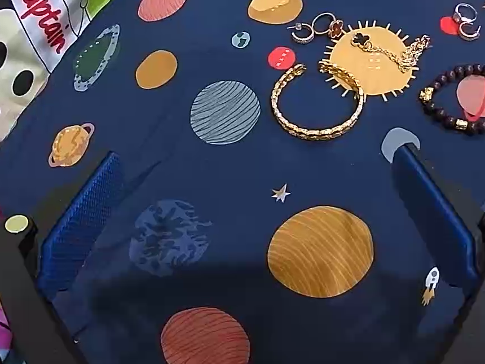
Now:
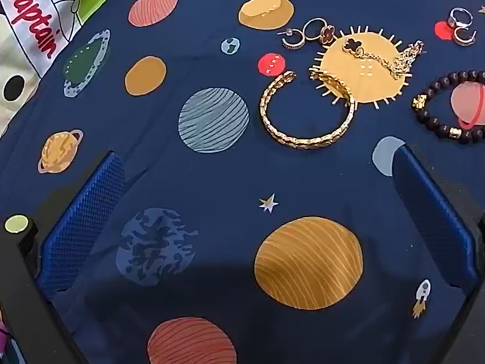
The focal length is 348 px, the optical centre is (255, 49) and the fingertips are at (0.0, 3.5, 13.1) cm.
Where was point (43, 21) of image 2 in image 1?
[52, 16]
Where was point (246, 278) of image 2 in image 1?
[259, 267]
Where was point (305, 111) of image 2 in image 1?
[315, 103]
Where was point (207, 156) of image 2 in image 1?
[219, 148]
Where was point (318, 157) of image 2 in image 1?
[328, 147]
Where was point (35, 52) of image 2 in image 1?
[45, 47]
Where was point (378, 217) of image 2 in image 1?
[388, 206]
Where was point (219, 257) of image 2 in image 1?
[232, 247]
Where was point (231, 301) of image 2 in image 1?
[244, 290]
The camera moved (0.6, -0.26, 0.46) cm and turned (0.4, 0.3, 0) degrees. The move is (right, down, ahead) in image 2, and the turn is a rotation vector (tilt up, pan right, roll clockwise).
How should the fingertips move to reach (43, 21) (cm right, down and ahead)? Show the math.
In image 1: (52, 16)
Lens distortion: too large to triangulate
Depth ≈ 28.4 cm
Right of the camera ≈ -20.1 cm
Down from the camera ≈ -2.7 cm
Offset = (right, down, depth) - fingertips = (-20.1, -2.7, 28.4) - (0.0, 3.5, 13.1) = (-20.1, -6.2, 15.3) cm
Between the fingers? no
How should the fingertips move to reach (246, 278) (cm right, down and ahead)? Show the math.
In image 1: (259, 267)
Lens distortion: too large to triangulate
Depth ≈ 15.3 cm
Right of the camera ≈ -0.5 cm
Down from the camera ≈ 11.9 cm
Offset = (right, down, depth) - fingertips = (-0.5, 11.9, 15.3) - (0.0, 3.5, 13.1) = (-0.5, 8.4, 2.2) cm
Between the fingers? no
